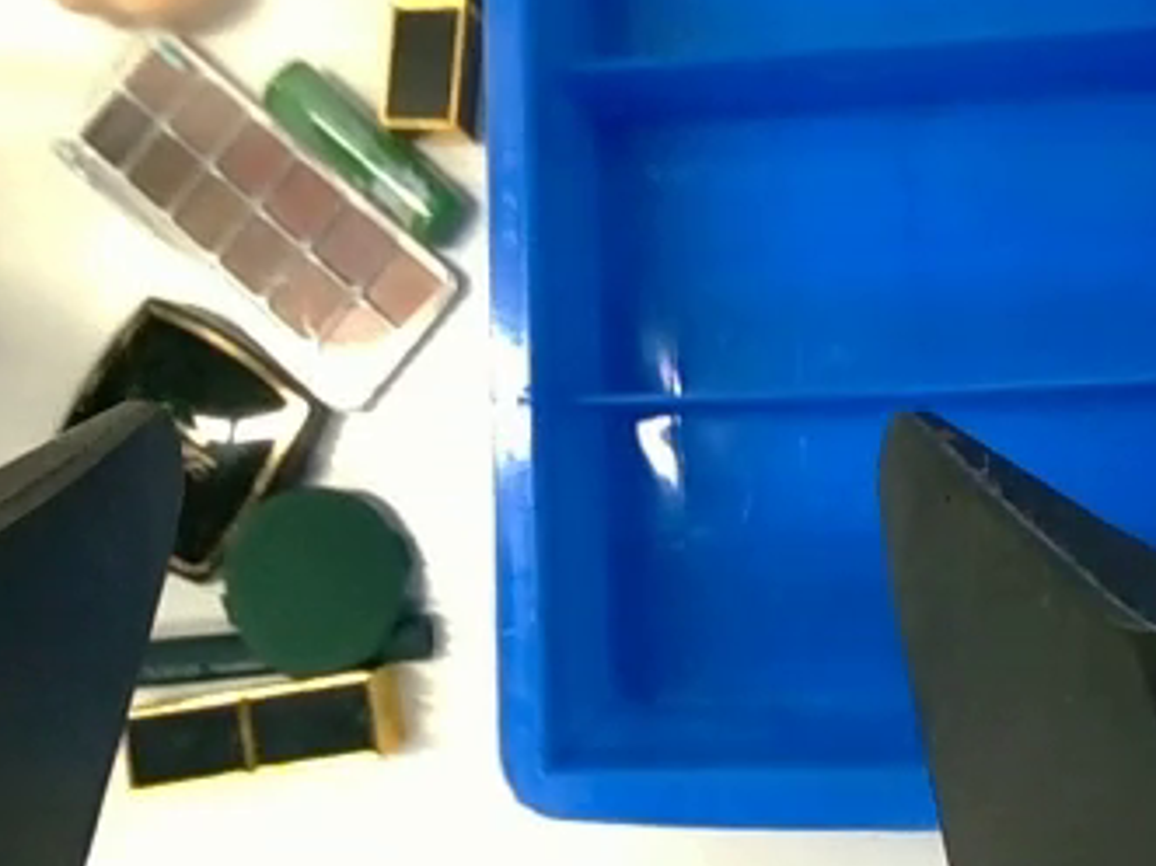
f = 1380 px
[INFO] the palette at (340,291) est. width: 4.3 cm.
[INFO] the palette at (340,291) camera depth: 40.2 cm.
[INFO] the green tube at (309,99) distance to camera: 40.2 cm.
